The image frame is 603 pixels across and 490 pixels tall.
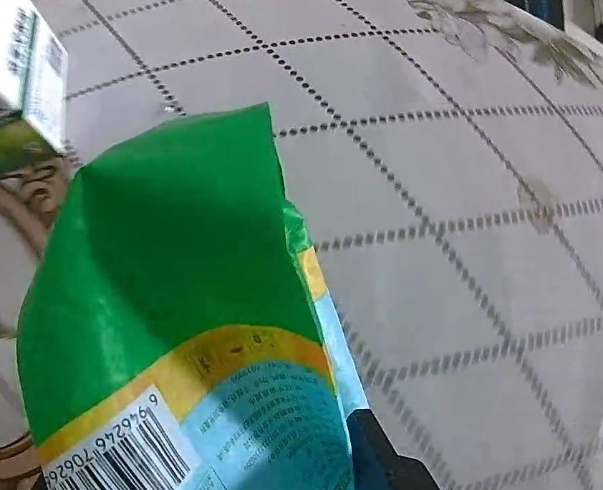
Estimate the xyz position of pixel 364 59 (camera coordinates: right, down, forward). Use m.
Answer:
(0.034, -0.096, 0.213)

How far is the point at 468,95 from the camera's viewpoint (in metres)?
0.209

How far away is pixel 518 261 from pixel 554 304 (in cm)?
2.7

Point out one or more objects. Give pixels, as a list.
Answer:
- green bag (167, 261)

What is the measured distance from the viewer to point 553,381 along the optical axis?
16.7cm

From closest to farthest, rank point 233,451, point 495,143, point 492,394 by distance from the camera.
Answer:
point 233,451, point 492,394, point 495,143

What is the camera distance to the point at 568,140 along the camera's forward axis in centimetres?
20.4

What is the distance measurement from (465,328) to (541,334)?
0.129 feet

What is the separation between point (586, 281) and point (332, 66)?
0.162 m

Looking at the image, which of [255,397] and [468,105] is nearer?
[255,397]

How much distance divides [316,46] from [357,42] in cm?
2.2

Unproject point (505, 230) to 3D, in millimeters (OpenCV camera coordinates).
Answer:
(94, -9, 188)

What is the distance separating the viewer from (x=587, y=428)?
6.29 inches

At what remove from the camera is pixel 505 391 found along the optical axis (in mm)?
166

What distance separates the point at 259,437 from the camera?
0.086 meters

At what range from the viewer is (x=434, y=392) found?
165mm

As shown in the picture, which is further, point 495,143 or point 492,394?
point 495,143

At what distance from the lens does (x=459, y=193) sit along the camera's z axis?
0.192m
